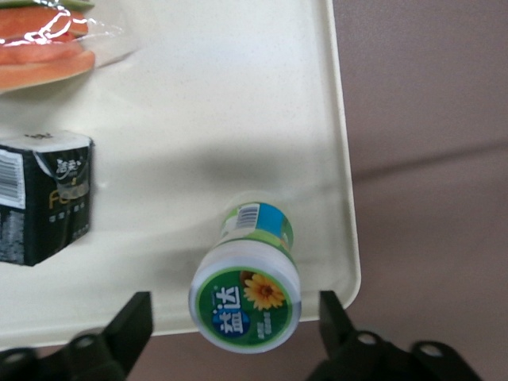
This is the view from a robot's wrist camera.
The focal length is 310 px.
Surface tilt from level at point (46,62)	66°
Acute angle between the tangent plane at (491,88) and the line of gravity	90°
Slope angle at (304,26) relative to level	1°
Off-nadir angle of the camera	18°
